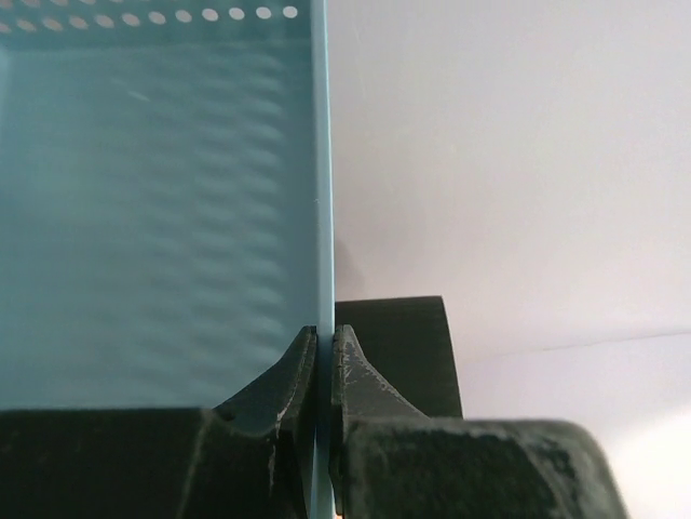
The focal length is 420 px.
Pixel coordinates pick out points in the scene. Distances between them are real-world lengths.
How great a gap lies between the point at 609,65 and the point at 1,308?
1.440 feet

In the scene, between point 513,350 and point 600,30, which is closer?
point 600,30

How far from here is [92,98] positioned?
0.249m

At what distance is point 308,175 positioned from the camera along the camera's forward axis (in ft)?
0.757

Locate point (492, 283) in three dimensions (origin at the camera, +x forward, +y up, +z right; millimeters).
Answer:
(645, -32, 218)

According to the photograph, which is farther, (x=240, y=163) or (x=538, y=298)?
(x=538, y=298)

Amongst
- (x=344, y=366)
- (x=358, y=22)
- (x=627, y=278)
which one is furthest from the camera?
(x=627, y=278)

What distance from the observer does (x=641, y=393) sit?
0.846m

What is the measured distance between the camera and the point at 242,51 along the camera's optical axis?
247 millimetres

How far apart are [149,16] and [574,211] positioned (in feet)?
1.501

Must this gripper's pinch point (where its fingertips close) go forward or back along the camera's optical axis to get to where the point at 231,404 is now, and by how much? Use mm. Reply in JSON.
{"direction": "back", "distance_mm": 69}

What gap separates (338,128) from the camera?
0.359 m

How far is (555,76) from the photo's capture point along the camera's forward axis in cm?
32.9

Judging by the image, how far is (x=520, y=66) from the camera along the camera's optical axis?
1.046ft

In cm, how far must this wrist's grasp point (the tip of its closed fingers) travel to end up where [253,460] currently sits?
10.2

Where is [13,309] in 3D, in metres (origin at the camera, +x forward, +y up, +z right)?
(0.226, -0.025, -0.184)

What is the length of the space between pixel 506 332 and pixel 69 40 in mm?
804

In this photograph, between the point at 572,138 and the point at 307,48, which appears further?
the point at 572,138

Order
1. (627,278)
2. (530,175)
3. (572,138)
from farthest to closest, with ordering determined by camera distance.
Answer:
(627,278) > (530,175) > (572,138)

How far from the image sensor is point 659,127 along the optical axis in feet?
1.227

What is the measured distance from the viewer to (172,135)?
0.796ft

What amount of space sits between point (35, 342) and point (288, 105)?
0.620 feet

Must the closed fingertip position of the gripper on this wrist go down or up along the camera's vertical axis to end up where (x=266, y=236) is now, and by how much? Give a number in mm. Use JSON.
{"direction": "up", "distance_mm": 39}

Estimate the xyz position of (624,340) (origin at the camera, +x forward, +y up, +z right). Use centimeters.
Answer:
(89.5, -16.5, 58.9)

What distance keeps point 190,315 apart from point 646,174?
18.09 inches

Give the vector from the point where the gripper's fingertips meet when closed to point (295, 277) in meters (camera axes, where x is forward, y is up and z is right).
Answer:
(0.073, 0.017, -0.021)

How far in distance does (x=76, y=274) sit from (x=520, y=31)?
32.7cm
